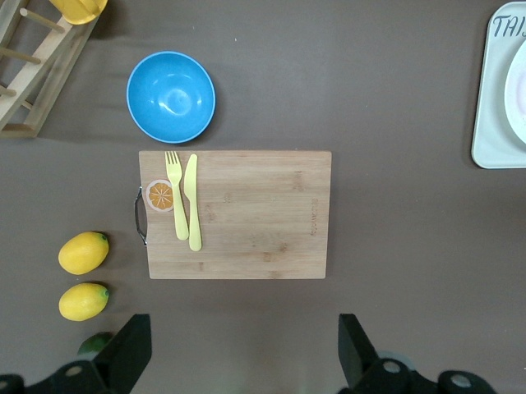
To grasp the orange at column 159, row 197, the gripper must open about 1.9 in.
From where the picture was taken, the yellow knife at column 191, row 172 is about 21.7 in away.
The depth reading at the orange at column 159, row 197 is 22.0 in.
